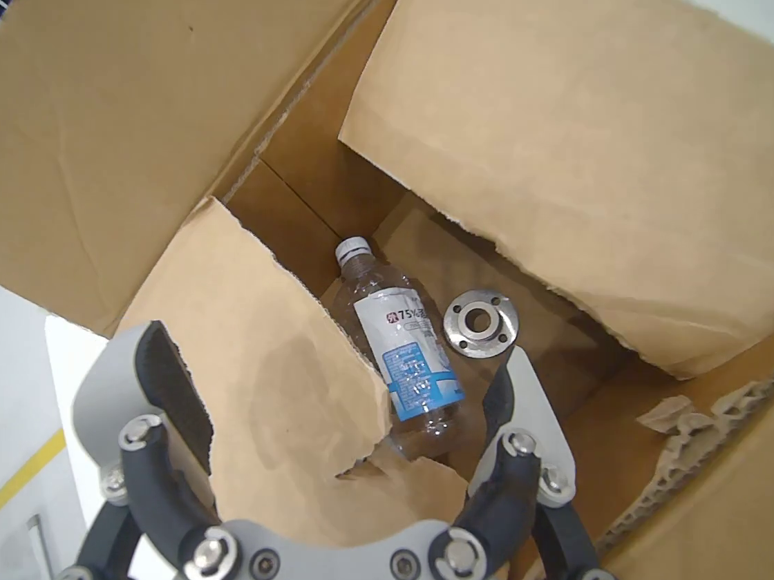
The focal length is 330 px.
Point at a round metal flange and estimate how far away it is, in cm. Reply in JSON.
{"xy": [482, 322], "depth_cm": 27.4}
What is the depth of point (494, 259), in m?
0.28
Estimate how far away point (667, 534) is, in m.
0.09
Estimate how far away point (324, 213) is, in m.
0.27
